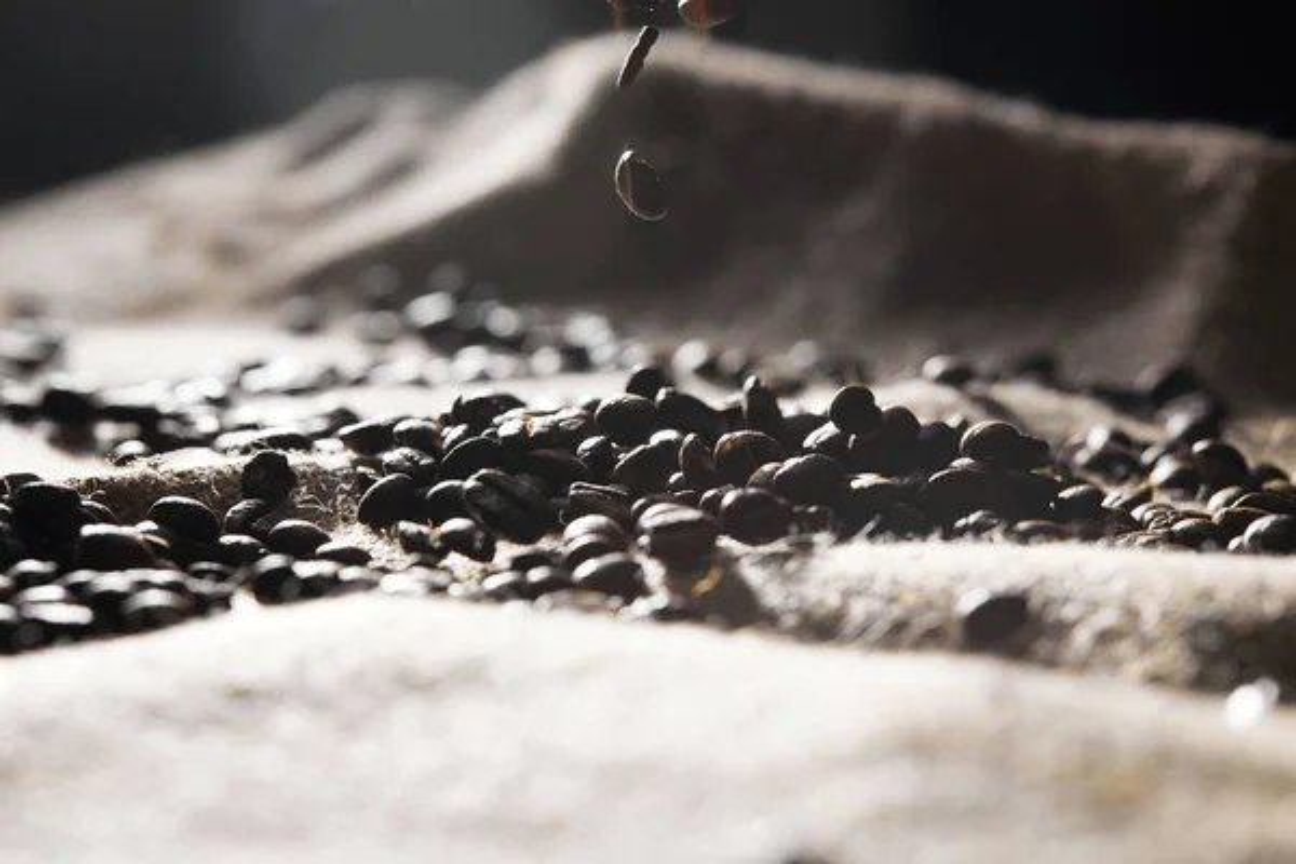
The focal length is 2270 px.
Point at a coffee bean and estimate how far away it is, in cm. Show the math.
Location: (508, 506)
Edges: (467, 482), (551, 528)
Size in the image = √((551 − 467)² + (528 − 482)²) = 96 px
True size ≈ 1.2 cm
Distance = focal length × true size / size in the image = 2270 × 1.2 / 96 = 28.4 cm
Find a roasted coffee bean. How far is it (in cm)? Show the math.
Location: (1003, 446)
Edges: (964, 437), (1046, 456)
Size in the image = √((1046 − 964)² + (456 − 437)²) = 84 px
True size ≈ 1.1 cm
Distance = focal length × true size / size in the image = 2270 × 1.1 / 84 = 29.7 cm
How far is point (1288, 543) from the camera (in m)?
0.274
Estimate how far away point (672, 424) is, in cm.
29.8
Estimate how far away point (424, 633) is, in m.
0.232
